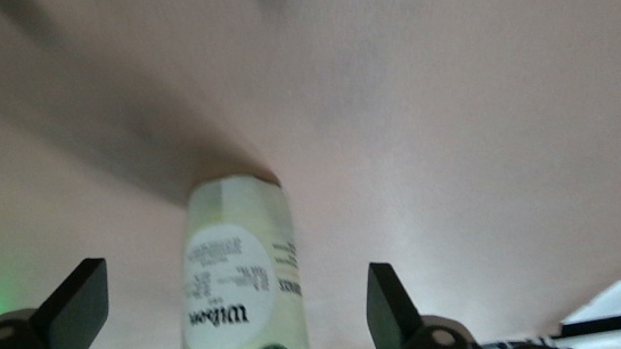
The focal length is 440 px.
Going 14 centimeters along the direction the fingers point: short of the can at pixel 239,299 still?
nope
